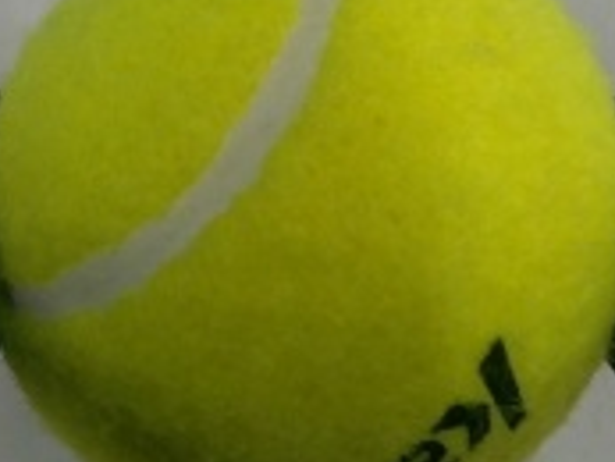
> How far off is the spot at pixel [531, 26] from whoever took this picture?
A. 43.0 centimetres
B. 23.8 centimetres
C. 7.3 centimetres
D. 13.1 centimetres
C
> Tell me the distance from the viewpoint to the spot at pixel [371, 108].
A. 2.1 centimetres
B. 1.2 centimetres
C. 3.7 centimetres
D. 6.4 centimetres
D
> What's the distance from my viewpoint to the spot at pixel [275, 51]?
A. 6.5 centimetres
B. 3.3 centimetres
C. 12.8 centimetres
A
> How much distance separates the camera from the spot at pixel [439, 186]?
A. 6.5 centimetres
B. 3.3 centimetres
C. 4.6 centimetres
A
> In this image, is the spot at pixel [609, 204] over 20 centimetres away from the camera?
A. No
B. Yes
A
